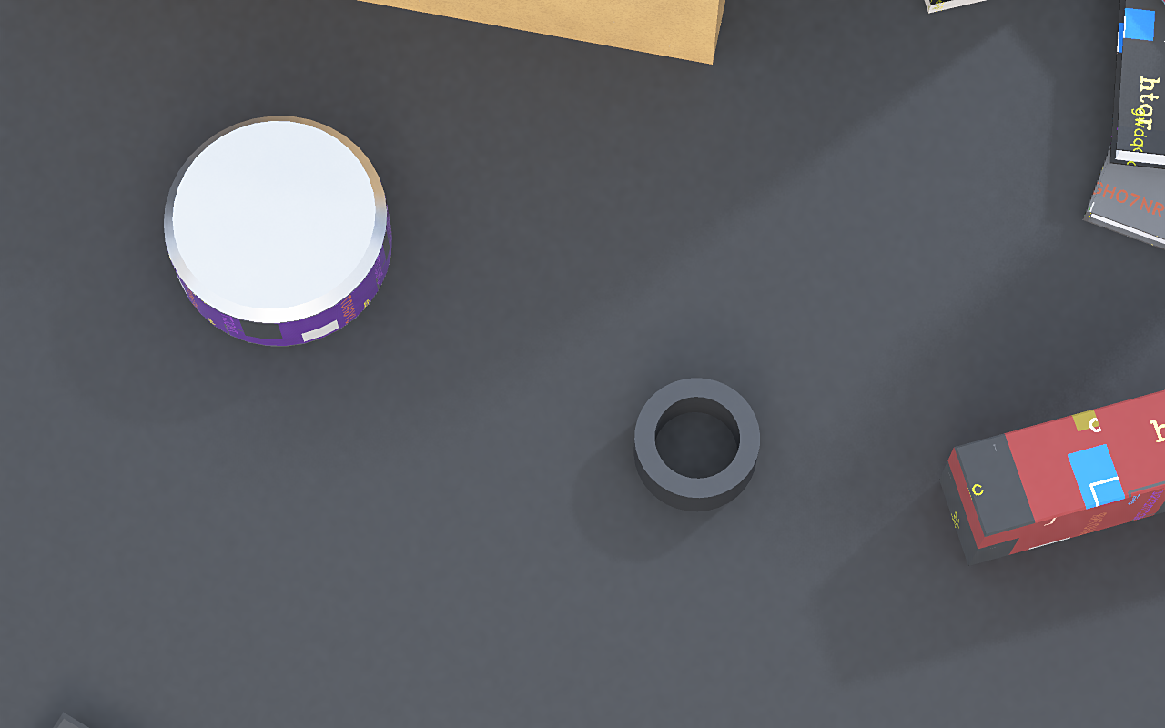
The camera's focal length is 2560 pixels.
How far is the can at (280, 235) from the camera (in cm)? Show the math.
Real span: about 8.8 cm
Endpoints: (246, 121), (311, 340)
Span in pixels = sqrt((311 - 246)^2 + (340 - 121)^2) = 228 px
Depth = focal length * real span / span in pixels = 2560 * 8.8 / 228 = 98.8 cm
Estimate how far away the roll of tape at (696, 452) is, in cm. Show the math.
Real span: about 5.0 cm
Endpoints: (693, 511), (700, 378)
Span in pixels = sqrt((700 - 693)^2 + (511 - 378)^2) = 133 px
Depth = focal length * real span / span in pixels = 2560 * 5.0 / 133 = 96.2 cm
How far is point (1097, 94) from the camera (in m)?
1.025
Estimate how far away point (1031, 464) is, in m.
0.929
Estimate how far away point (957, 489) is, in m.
0.946
